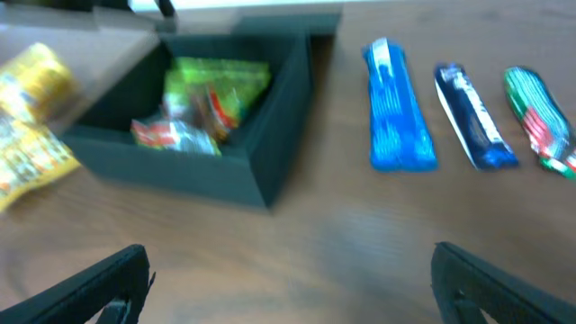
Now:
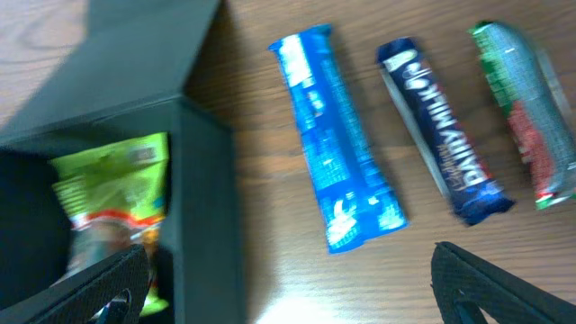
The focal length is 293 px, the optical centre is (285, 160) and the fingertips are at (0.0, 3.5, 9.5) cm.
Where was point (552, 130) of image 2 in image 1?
[555, 117]
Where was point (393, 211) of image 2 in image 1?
[428, 148]
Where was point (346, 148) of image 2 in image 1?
[404, 100]
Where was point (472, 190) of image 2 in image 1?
[494, 146]
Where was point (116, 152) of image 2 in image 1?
[226, 67]
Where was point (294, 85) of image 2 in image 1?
[377, 62]
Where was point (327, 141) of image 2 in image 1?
[392, 93]
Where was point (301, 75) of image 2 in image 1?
[384, 57]
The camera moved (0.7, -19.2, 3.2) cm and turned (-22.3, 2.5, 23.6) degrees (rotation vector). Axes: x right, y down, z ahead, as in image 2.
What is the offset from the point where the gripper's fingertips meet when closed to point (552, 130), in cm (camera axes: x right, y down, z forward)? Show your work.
Same point in image 1: (555, 117)
Lens distortion: small
With the camera's turn undone = (555, 117) rotated by (22.3, -2.5, -23.6) degrees = (519, -138)
Disparity in y = -138 − 130 = -268 px
Pixels from centre = -138 − 160 = -298 px
Depth = (focal length × move down − pixels from centre × move ahead) ÷ disparity = (293 × (-19.2) − (-298) × 3.2) ÷ (-268) = (-5625.6 − (-953.6)) ÷ (-268) = -4672 ÷ (-268) = 17.4 cm
Right of the camera ≈ 16.1 cm
Down from the camera ≈ -1.8 cm
Offset = (right, down, depth) − fingertips = (16.1, -1.8, 17.4) − (0.0, 3.5, 9.5) = (16.1, -5.3, 7.9) cm
Between the fingers? no
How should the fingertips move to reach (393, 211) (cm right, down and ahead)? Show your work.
Same point in image 1: (428, 148)
Lens distortion: small
With the camera's turn undone = (428, 148) rotated by (22.3, -2.5, -23.6) degrees = (388, -33)
Disparity in y = -33 − 211 = -244 px
Pixels from centre = -33 − 160 = -193 px
Depth = (focal length × move down − pixels from centre × move ahead) ÷ disparity = (293 × (-19.2) − (-193) × 3.2) ÷ (-244) = (-5625.6 − (-617.6)) ÷ (-244) = -5008 ÷ (-244) = 20.5 cm
Right of the camera = (x − centre x) × depth ÷ focal length = (393 − 285) × 20.5 ÷ 293 = 7.6 cm
Down from the camera = (y − centre y) × depth ÷ focal length = (211 − 160) × 20.5 ÷ 293 = 3.6 cm
Offset = (right, down, depth) − fingertips = (7.6, 3.6, 20.5) − (0.0, 3.5, 9.5) = (7.6, 0.1, 11.0) cm
Between the fingers? no
